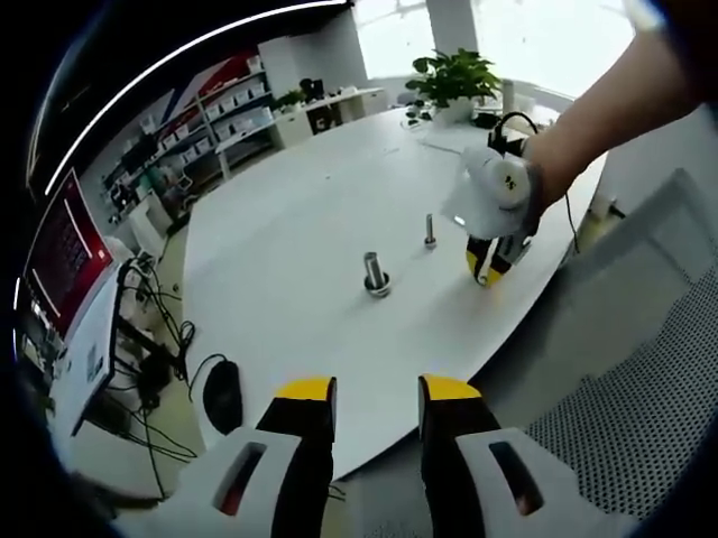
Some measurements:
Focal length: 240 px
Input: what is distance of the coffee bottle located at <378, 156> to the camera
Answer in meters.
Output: I don't see a coffee bottle.
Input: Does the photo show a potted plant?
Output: Yes
